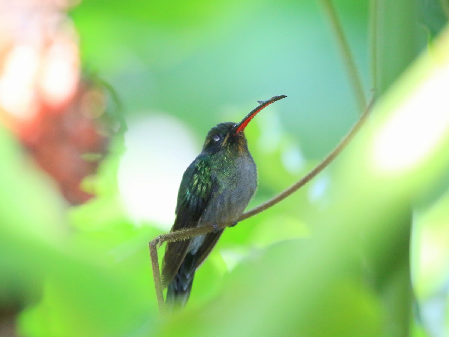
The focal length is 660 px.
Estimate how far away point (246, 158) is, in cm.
33.9
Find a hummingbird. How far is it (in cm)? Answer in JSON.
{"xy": [210, 202], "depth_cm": 33.0}
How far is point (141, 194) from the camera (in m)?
0.280
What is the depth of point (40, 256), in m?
0.155
